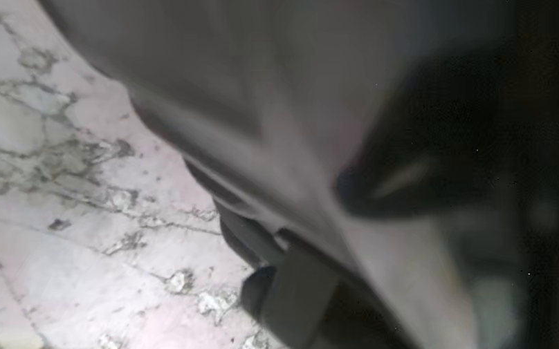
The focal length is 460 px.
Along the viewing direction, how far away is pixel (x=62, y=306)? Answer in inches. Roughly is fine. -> That's 5 inches.
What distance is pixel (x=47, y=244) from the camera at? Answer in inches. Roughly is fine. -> About 5 inches.
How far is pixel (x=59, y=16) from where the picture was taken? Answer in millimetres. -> Looks like 99 millimetres.
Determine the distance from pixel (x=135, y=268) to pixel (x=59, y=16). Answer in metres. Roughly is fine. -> Best guess: 0.07 metres.
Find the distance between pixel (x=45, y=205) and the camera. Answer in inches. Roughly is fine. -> The depth is 4 inches.
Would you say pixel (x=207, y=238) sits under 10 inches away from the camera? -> Yes.
